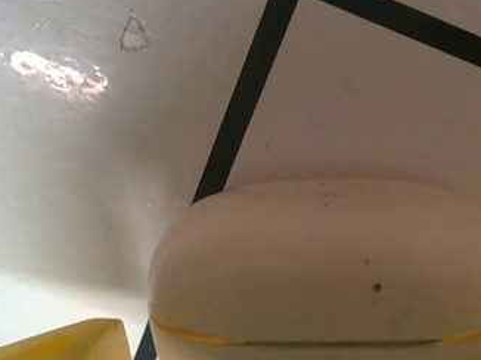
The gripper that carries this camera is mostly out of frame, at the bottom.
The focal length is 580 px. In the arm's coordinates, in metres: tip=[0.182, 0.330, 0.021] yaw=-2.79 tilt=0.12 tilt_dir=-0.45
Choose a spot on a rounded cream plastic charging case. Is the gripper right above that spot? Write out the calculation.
Rounded cream plastic charging case: at (334, 272)
Where the gripper would land: (313, 345)
Error right in the image: about 0.003 m
Error up in the image: about 0.021 m
Image right, in the arm's axes = (cos(yaw), sin(yaw)) = (cos(-2.79), sin(-2.79)) = (-0.939, -0.344)
Image up, in the arm's axes = (-sin(yaw), cos(yaw)) = (0.344, -0.939)
Move = error right * image right + error up * image up = 0.003 * (-0.939, -0.344) + 0.021 * (0.344, -0.939) = (0.004, -0.021) m
Goal = tip + move = (0.182, 0.330) + (0.004, -0.021) = (0.186, 0.309) m
Distance to move = sqrt(0.004^2 + (-0.021)^2) = 0.021 m
Lined up (within 0.02 m)? 0.021 >= 0.02, so no
